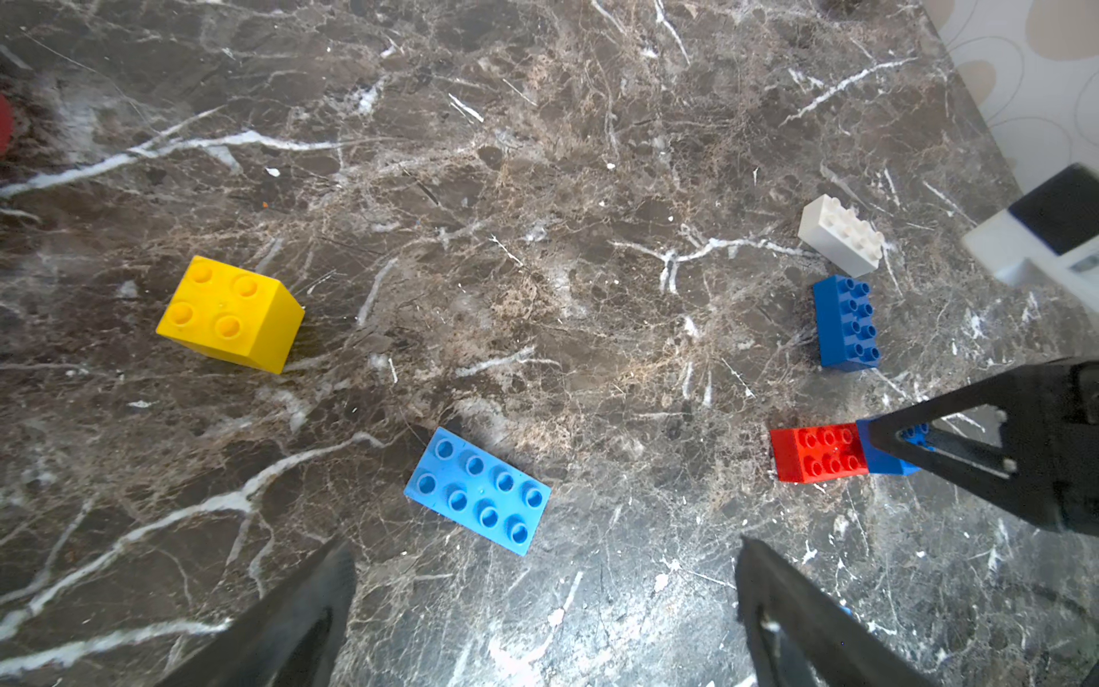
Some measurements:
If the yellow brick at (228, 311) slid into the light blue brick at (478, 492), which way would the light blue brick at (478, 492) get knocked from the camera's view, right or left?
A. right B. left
A
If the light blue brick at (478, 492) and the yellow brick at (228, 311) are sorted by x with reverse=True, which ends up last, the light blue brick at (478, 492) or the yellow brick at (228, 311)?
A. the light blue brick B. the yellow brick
B
